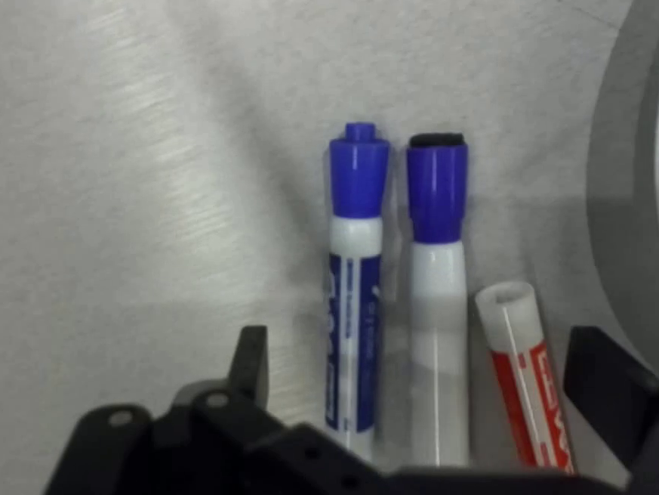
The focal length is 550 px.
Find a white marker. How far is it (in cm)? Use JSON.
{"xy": [437, 152], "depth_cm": 16.2}
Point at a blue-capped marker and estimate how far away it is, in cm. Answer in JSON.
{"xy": [356, 152], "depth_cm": 15.9}
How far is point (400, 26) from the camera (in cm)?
16.7
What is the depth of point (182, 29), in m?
0.171
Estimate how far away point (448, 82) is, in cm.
17.1
